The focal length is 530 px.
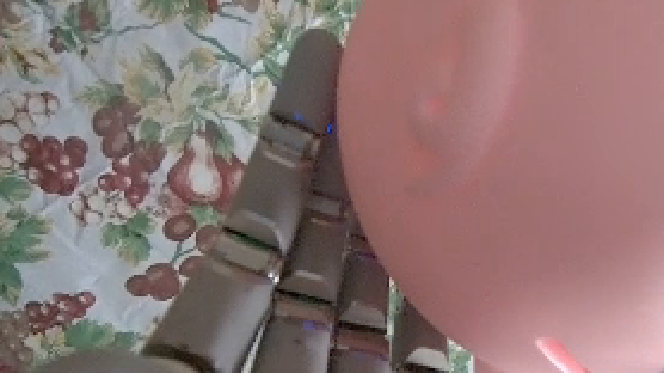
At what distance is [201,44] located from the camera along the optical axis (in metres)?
0.62

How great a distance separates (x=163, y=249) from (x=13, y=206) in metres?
0.14

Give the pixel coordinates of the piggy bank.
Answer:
(598, 104)

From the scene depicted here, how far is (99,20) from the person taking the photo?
2.011 feet

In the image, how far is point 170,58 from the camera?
624mm

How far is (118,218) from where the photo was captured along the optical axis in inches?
25.46

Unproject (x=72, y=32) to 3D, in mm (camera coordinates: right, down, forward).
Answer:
(-234, -125, 613)

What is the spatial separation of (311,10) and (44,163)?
1.008ft

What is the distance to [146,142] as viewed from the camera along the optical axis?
0.64m

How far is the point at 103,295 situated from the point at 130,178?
0.13 metres

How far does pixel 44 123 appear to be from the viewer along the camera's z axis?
625 mm

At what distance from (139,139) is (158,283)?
14.7cm

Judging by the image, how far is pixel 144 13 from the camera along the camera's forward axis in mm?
616

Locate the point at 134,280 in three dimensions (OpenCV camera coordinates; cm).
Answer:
(-21.4, 10.5, 65.9)

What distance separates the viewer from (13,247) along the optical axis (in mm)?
646
